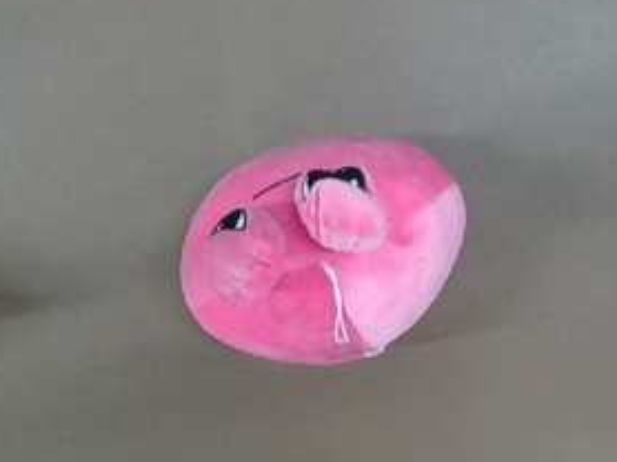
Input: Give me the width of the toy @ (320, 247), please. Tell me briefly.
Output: About 6.8 inches across.
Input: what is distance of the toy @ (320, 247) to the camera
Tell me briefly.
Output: Maybe 18.9 inches.
